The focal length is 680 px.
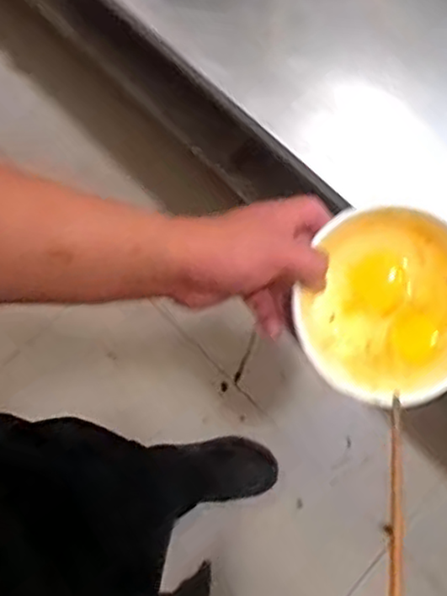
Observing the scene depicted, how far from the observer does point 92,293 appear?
45.1 cm

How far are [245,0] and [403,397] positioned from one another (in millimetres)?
446

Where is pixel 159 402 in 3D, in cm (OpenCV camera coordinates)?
(-11.6, 19.2, 140.6)

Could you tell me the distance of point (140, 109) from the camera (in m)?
1.153

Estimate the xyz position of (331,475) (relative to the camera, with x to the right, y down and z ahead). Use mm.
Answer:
(216, 334, 1377)

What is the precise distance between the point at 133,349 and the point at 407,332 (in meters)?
0.929

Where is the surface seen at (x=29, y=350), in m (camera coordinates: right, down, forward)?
(-0.357, 0.086, 1.381)

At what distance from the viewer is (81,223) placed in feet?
1.380

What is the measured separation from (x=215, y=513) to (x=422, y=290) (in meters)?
0.961

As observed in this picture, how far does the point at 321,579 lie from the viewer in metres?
1.351

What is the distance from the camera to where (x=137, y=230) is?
1.411ft

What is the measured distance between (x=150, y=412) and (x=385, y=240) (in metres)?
0.966

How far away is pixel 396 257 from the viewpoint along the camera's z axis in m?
0.512

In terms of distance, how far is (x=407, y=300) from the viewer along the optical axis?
51.1cm

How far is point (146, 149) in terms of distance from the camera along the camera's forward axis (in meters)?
1.180

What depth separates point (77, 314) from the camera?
1.383m

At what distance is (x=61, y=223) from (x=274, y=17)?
38.4 cm
